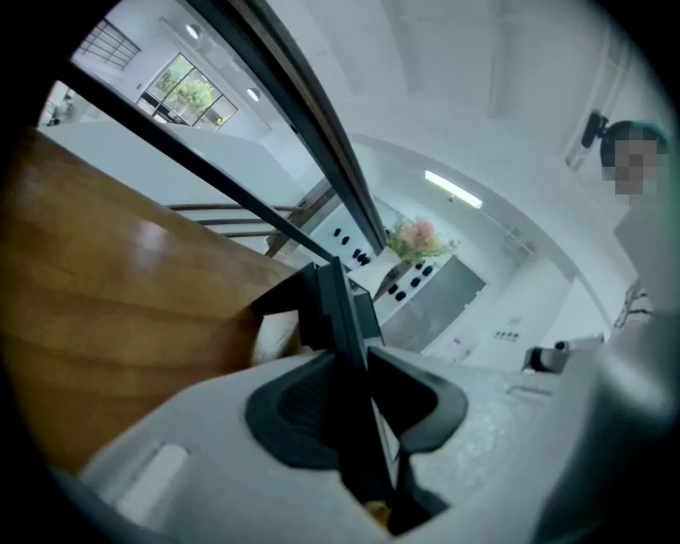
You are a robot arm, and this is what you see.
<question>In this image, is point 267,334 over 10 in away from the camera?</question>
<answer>No</answer>
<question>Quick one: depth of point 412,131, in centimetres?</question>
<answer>About 164.1 cm</answer>
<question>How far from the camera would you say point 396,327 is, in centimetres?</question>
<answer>About 302.7 cm</answer>
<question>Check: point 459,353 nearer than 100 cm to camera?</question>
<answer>No</answer>
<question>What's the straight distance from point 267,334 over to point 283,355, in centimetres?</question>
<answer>About 3.0 cm</answer>
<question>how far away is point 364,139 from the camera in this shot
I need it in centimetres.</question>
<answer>About 205.5 cm</answer>
